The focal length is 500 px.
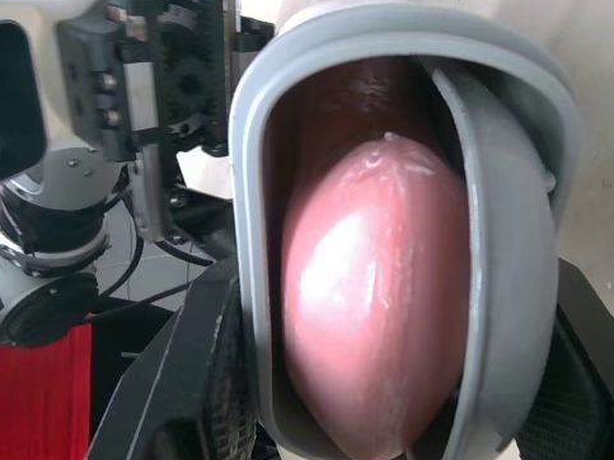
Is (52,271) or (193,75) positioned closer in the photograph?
(193,75)

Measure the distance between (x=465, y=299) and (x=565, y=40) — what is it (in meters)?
0.114

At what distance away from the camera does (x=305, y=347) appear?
62 millimetres

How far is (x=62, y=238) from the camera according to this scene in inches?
12.06

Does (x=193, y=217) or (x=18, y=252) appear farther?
(x=18, y=252)

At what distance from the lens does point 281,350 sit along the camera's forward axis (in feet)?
0.231

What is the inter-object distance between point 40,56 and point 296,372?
123 mm

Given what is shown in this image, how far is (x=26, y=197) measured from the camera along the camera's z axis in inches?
10.48

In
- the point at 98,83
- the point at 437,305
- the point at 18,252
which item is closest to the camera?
the point at 437,305

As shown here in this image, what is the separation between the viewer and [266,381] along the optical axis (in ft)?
0.230

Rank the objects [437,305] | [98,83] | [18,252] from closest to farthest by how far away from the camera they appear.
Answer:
1. [437,305]
2. [98,83]
3. [18,252]

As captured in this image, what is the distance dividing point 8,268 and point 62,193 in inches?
3.73

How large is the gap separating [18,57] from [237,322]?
103mm

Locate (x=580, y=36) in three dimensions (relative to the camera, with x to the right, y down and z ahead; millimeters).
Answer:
(75, -53, 132)

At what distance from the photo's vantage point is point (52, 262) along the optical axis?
0.323 meters

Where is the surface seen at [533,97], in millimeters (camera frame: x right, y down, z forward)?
(29, -17, 62)

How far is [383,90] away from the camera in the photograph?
71 mm

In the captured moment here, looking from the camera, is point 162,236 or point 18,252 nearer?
point 162,236

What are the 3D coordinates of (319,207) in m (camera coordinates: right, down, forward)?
(0.002, -0.003, 0.064)

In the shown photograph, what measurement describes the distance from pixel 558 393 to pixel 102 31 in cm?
13.2

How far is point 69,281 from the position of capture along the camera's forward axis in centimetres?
34.1

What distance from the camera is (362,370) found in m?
0.058

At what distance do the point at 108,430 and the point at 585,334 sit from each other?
0.193ft
